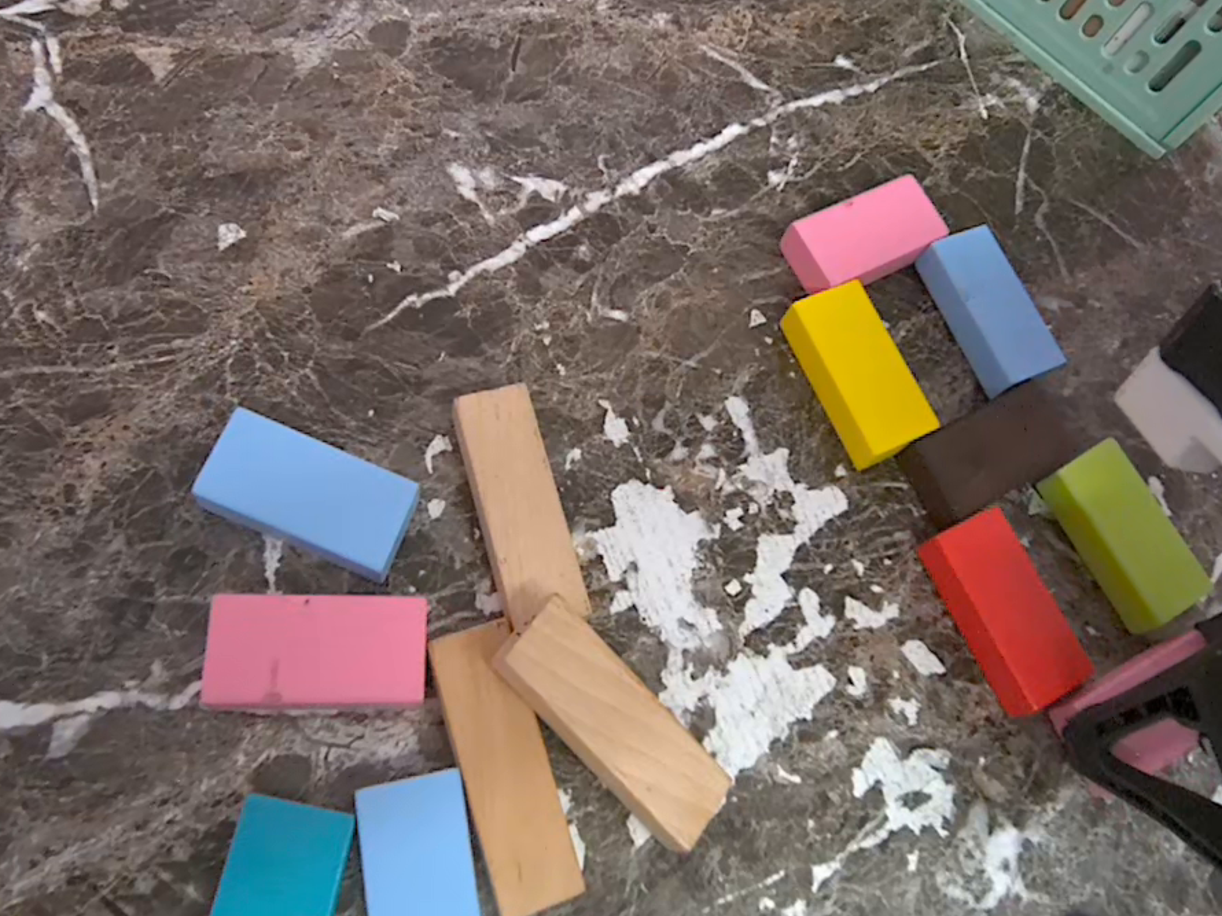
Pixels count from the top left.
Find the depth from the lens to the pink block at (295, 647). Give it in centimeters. Roughly 26.2 cm.
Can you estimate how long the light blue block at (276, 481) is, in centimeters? It comes to about 6.2 cm.
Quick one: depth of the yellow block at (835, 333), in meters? The camera is 0.332 m from the yellow block at (835, 333).
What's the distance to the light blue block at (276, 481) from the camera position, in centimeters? Around 27.7 cm.
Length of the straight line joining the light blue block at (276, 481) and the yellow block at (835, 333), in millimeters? Around 196 mm, point to point.
